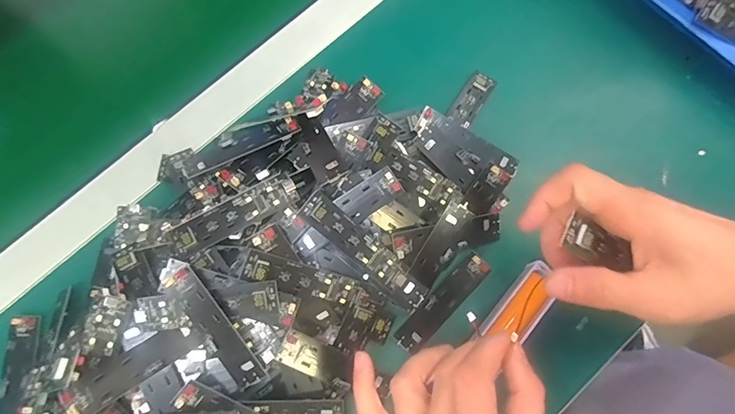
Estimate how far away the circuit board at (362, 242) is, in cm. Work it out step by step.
Edge pixels: (307, 199), (421, 302)
Physical span ~ 11.2 cm
Span in the image = sqrt((421 - 307)**2 + (302 - 199)**2) = 154 px
Focal length ~ 440 px
Distance from the camera = focal length * physical span / span in the image = 440 * 11.2 / 154 = 32.0 cm
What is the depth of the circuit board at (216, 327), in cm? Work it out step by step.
Edge pixels: (166, 265), (256, 382)
Physical span ~ 9.8 cm
Span in the image = sqrt((256 - 166)**2 + (382 - 265)**2) = 148 px
Distance from the camera = focal length * physical span / span in the image = 440 * 9.8 / 148 = 29.1 cm
